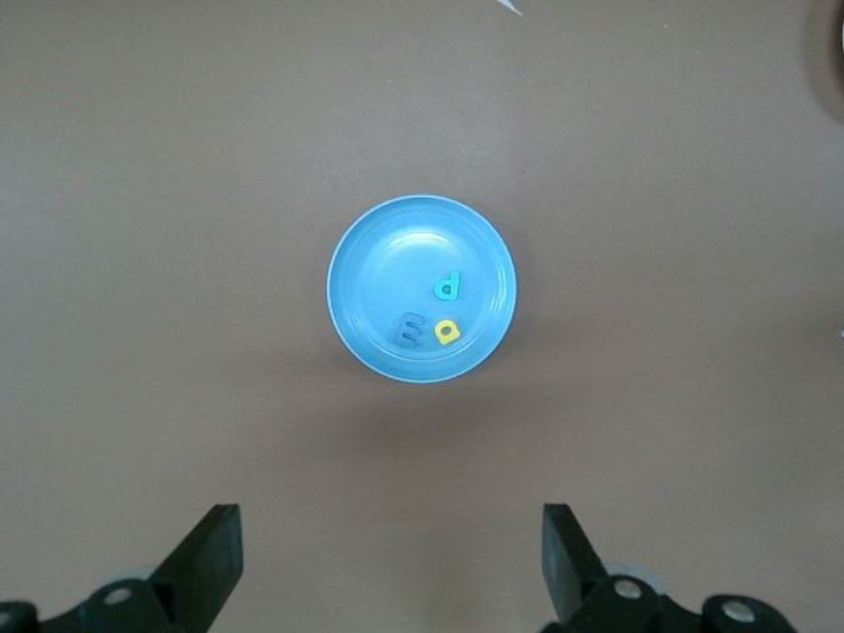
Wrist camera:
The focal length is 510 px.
the blue plate width across:
198 mm
